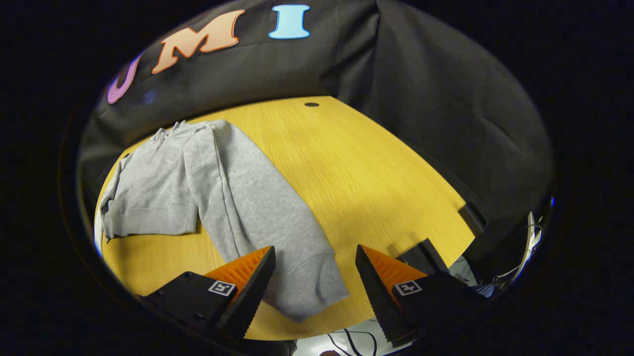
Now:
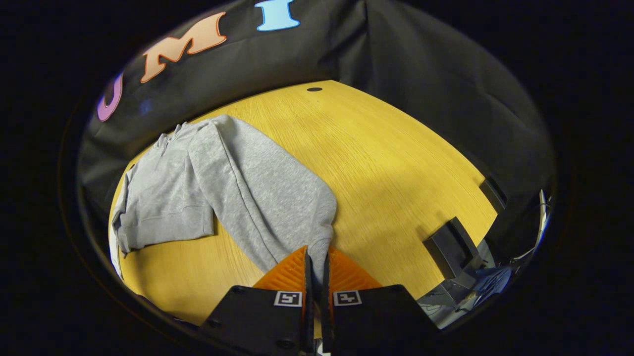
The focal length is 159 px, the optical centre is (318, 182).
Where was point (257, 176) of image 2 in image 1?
[242, 184]
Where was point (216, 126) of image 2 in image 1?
[213, 131]
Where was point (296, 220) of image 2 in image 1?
[270, 229]
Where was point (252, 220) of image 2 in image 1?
[229, 224]
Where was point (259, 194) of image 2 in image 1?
[241, 201]
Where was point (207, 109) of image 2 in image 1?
[206, 111]
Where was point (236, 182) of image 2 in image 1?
[221, 188]
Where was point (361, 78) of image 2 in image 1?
[359, 97]
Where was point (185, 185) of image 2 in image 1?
[176, 183]
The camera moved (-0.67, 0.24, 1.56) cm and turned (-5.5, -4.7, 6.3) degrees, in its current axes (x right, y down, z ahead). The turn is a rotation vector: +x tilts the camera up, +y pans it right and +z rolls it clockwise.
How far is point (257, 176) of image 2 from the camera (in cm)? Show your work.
In image 1: (242, 184)
Lens distortion: small
With the camera's turn undone = (242, 184) rotated by (5.5, 4.7, -6.3) degrees = (257, 176)
Disparity in x = 257 - 257 = 0 px, too small to triangulate
Depth: about 21.6 cm
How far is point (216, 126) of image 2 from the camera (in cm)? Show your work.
In image 1: (213, 131)
Lens distortion: too large to triangulate
Depth: about 22.6 cm
